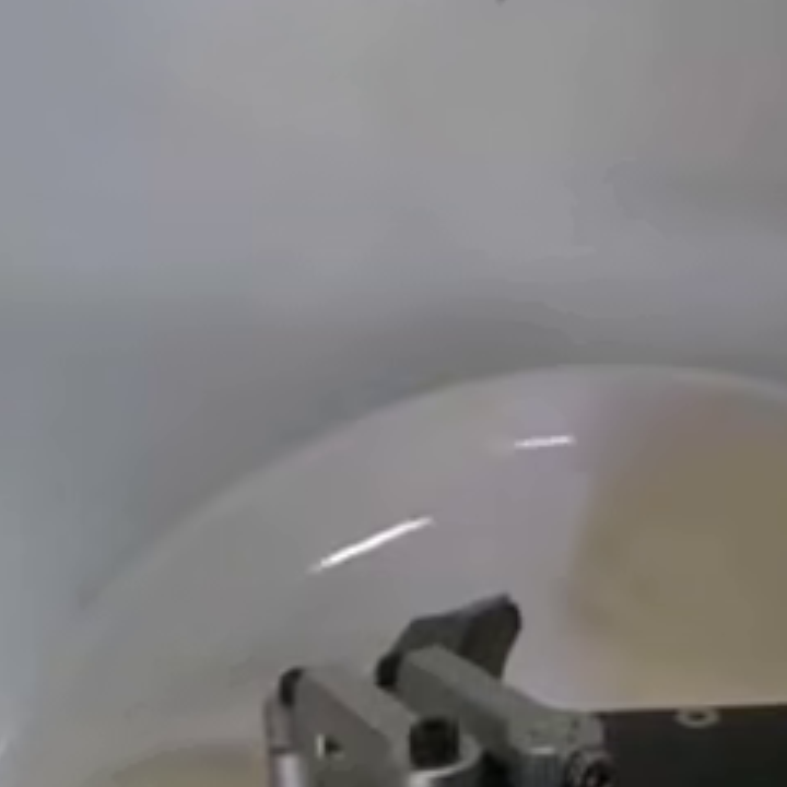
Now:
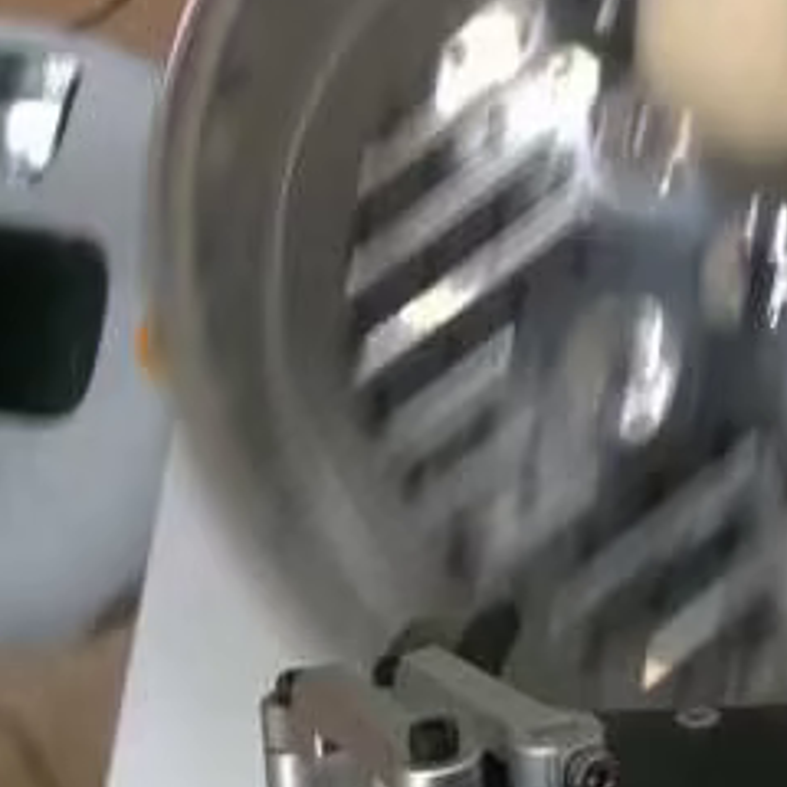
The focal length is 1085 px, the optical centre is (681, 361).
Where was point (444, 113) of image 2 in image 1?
out of view
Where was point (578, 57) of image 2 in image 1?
out of view
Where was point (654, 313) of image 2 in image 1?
out of view
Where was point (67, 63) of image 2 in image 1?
out of view
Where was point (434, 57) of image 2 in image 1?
out of view
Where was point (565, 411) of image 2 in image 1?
out of view
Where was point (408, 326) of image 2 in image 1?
out of view
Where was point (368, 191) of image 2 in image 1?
out of view
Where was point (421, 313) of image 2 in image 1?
out of view
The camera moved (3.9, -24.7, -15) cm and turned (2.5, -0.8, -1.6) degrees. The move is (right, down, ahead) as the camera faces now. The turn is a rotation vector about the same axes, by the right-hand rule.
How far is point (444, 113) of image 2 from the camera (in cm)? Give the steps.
In image 1: out of view, so can't triangulate
Depth by eye: about 32.7 cm
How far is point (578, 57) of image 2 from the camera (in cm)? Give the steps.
In image 1: out of view, so can't triangulate
Depth by eye: about 33.2 cm
